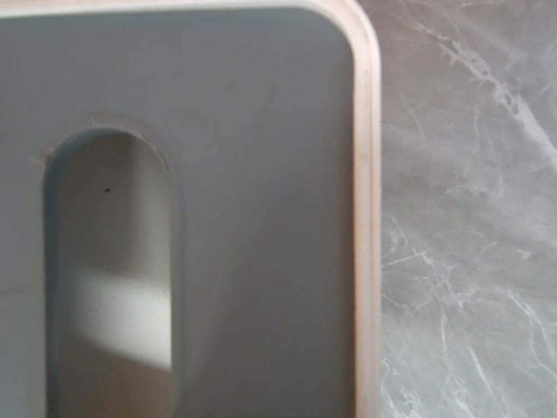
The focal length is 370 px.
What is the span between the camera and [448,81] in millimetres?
137

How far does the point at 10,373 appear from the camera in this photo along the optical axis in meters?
0.084

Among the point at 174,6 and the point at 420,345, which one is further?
the point at 420,345

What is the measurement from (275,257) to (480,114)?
10.1cm

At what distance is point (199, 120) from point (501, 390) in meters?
0.134

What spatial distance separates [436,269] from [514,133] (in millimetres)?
53

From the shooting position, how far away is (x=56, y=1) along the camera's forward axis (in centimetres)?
9.0

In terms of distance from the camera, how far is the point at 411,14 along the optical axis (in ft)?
0.459

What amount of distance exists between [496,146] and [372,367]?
0.096 metres

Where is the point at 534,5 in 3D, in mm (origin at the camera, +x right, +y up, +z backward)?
(90, 67, -137)

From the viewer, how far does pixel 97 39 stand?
8.7cm

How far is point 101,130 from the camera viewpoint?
0.087 meters

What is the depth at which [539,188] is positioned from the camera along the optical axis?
133 mm

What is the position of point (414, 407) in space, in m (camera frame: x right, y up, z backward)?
(0.050, -0.069, -0.131)

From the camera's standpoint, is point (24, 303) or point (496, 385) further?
point (496, 385)

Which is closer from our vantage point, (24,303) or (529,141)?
(24,303)

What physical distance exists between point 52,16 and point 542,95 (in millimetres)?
153

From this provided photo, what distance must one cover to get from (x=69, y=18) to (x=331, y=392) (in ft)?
0.326

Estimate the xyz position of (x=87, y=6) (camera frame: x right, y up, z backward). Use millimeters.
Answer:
(-44, 43, -89)

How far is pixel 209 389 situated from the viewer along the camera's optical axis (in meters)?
0.080

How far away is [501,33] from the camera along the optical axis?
0.449 ft
